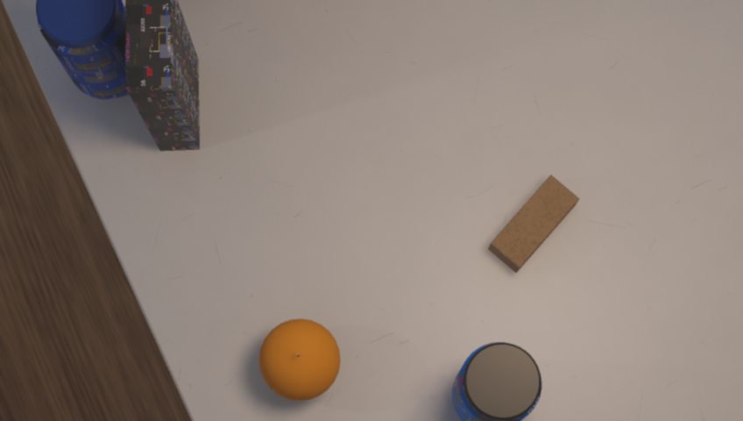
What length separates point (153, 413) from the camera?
6.250 ft

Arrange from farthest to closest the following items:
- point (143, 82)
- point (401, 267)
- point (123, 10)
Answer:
point (401, 267)
point (123, 10)
point (143, 82)

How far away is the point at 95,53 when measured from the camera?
119.6 centimetres

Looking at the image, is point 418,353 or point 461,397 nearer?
point 461,397

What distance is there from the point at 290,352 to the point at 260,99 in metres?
0.246

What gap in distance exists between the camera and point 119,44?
1.213m

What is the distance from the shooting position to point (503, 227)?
1.295m

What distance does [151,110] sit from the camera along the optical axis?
1.182m

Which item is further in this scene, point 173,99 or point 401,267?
point 401,267

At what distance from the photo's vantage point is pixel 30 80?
200.1cm

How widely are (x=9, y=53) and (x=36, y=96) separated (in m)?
0.075

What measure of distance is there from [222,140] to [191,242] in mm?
96

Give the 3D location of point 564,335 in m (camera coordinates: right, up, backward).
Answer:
(0.168, -0.109, -1.275)

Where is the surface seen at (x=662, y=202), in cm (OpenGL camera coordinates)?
(25.9, 0.7, -130.1)

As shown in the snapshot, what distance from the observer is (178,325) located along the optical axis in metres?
1.276

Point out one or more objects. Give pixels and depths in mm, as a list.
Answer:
- jar (497, 384): 1142 mm

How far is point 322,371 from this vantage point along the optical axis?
1.212 meters

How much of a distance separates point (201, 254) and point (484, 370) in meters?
0.292
